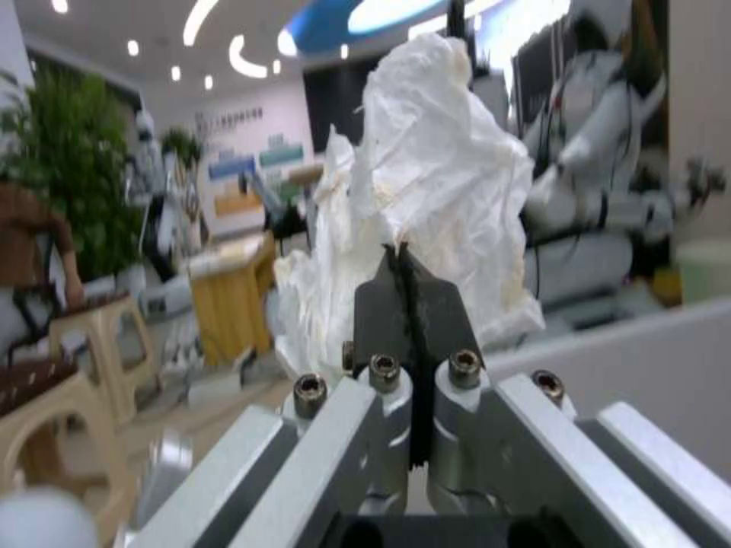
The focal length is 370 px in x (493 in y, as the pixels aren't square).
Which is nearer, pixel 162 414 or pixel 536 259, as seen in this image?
pixel 536 259

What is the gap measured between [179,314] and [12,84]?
1582 mm

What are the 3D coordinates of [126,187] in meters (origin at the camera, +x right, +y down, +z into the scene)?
(-2.007, -0.528, 3.071)

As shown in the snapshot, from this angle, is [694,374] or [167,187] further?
[167,187]

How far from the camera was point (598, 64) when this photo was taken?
1184mm

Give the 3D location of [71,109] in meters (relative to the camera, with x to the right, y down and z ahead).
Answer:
(-2.155, -0.884, 2.679)

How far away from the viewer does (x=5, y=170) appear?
2326 mm

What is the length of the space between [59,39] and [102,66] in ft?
2.417

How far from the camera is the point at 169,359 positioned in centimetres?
206.6

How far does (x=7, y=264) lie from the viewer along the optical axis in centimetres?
155.1

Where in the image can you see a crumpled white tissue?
(427,190)

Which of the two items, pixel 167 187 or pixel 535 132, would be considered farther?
pixel 167 187

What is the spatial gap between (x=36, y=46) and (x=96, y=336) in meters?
4.046

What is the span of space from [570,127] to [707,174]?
15.26 inches

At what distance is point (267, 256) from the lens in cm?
231.8

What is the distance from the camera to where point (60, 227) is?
180.5 centimetres

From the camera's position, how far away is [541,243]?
1192 mm

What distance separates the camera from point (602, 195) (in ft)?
3.528
